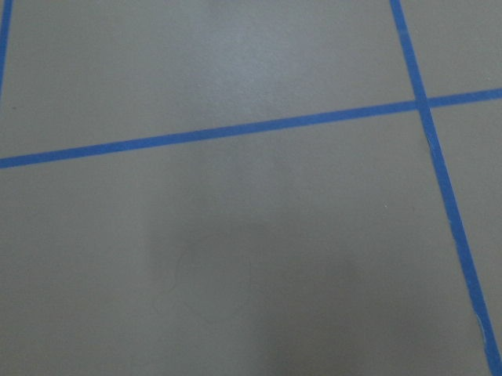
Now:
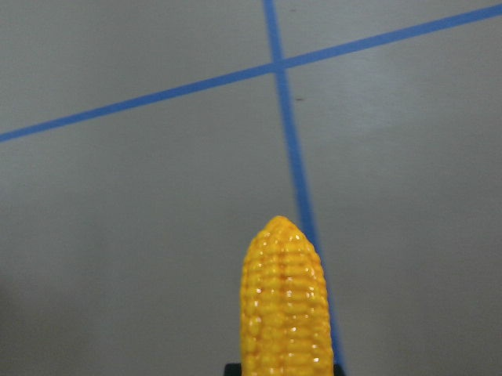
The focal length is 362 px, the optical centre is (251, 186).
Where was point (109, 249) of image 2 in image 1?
out of view
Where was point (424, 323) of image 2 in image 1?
out of view
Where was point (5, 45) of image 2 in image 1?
out of view
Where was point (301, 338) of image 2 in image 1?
out of view
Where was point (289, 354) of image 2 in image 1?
out of view
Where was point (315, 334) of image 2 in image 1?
out of view
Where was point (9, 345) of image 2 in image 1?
out of view
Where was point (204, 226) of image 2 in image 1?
out of view
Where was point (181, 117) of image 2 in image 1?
out of view
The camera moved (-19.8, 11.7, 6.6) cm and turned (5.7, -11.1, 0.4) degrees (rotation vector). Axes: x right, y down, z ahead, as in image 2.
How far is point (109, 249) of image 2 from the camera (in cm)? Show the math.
In image 1: out of view, so can't triangulate
Depth by eye ≈ 28.6 cm
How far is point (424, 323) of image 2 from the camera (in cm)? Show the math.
In image 1: out of view, so can't triangulate
Depth by eye ≈ 21.7 cm
